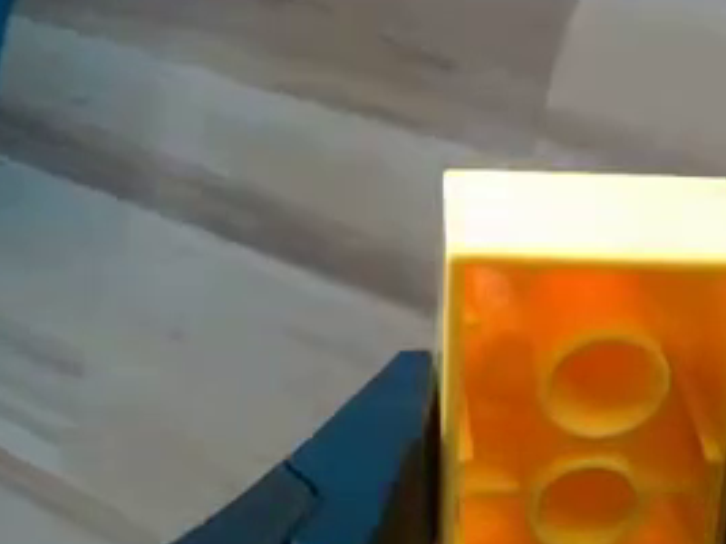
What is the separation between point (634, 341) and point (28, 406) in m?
0.256

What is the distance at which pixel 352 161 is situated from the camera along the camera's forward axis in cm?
24.0

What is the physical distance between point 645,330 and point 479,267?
0.054 feet

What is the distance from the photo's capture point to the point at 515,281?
0.257ft

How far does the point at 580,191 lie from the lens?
0.293 ft

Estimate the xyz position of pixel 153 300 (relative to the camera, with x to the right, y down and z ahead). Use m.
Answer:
(-0.061, 0.008, 0.272)

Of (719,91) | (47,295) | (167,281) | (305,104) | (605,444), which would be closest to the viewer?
(605,444)

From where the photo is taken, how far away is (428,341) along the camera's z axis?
0.230 m

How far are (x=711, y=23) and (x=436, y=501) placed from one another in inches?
5.91

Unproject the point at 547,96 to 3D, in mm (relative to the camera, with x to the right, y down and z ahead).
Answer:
(46, -44, 214)

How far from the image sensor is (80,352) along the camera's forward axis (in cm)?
28.6

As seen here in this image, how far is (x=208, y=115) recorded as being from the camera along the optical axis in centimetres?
26.3

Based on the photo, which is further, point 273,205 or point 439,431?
point 273,205

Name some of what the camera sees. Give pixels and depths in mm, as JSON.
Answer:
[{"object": "yellow block", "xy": [607, 420], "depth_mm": 83}]

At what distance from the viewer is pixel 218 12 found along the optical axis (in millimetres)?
261

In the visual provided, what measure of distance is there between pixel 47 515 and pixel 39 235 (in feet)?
0.287

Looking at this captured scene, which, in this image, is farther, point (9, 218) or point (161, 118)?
point (9, 218)

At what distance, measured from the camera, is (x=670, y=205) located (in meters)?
0.086
